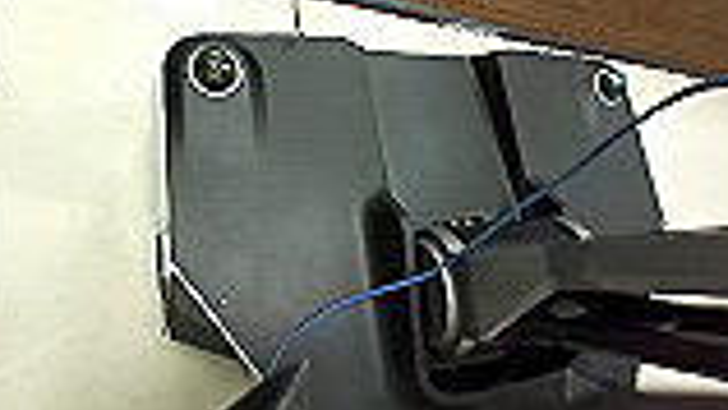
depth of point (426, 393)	40cm
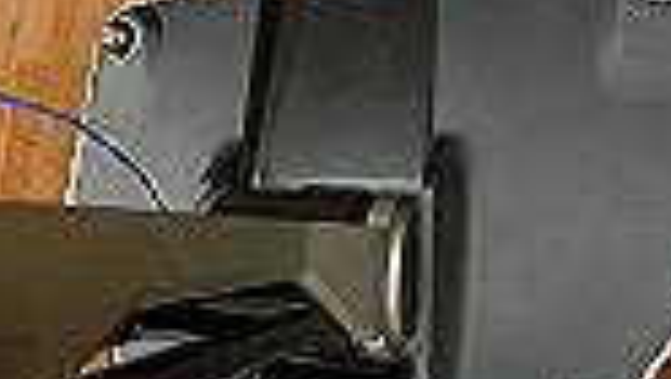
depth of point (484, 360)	36cm
